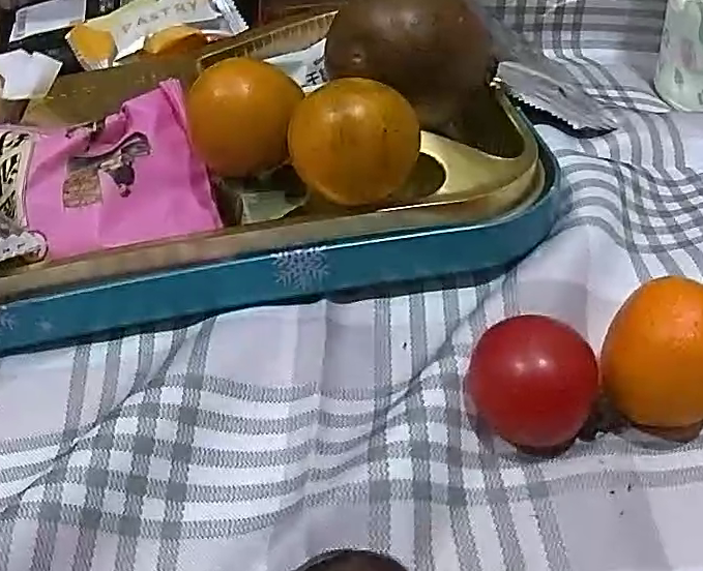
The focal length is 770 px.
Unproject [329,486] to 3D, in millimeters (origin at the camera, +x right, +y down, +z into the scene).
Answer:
(-5, 49, 185)

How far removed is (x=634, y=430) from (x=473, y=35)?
15.6 centimetres

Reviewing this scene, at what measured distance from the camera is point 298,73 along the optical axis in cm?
30.6

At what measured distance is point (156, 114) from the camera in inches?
10.23

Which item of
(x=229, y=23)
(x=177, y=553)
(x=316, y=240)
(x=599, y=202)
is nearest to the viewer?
(x=177, y=553)

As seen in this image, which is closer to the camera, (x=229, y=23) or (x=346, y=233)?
(x=346, y=233)

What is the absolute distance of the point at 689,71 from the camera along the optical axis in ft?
1.152

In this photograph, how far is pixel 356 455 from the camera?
19.2 centimetres

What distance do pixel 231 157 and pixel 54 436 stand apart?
0.322ft

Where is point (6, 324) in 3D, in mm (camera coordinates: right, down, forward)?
(-108, 9, 226)

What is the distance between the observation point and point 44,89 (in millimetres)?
290

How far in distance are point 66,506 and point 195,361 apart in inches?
2.32

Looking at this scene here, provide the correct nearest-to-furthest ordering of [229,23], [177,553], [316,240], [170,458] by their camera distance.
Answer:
[177,553], [170,458], [316,240], [229,23]

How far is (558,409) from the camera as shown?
18.6 cm

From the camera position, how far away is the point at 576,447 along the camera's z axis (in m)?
0.195

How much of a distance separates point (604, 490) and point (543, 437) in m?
0.021

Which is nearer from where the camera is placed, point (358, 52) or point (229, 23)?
point (358, 52)

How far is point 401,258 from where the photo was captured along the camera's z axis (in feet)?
0.772

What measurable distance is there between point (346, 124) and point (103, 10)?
0.211m

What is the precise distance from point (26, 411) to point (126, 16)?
21.2 centimetres

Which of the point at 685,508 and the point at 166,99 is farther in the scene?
the point at 166,99

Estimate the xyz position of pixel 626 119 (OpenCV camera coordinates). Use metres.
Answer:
(0.119, -0.076, 0.318)

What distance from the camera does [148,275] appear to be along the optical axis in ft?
0.746
